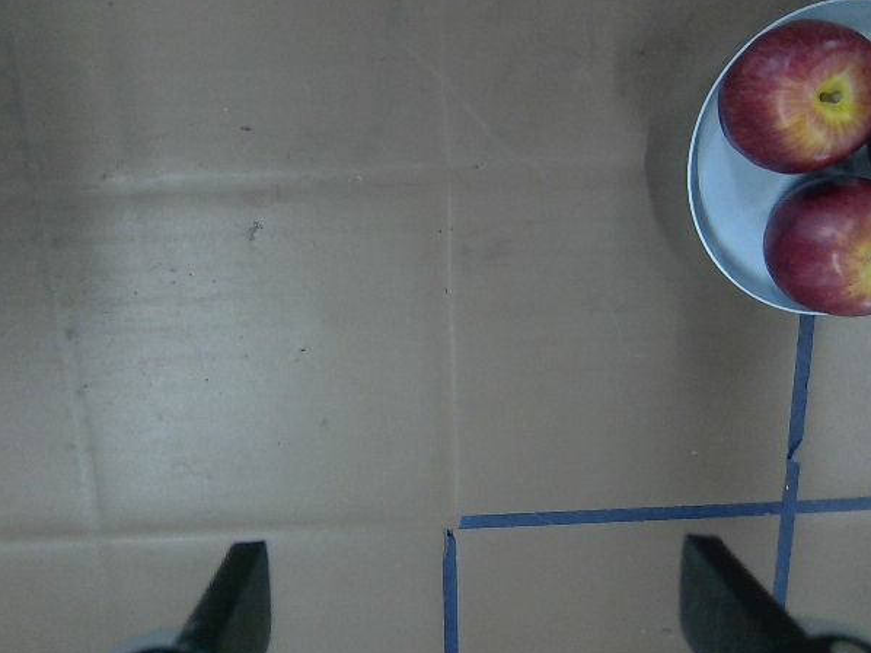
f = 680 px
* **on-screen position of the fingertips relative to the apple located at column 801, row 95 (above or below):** below
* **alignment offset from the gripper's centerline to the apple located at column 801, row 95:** 17.5 centimetres to the right, 14.6 centimetres up
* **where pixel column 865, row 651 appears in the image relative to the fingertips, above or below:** below
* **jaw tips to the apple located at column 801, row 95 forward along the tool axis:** 19.1 centimetres
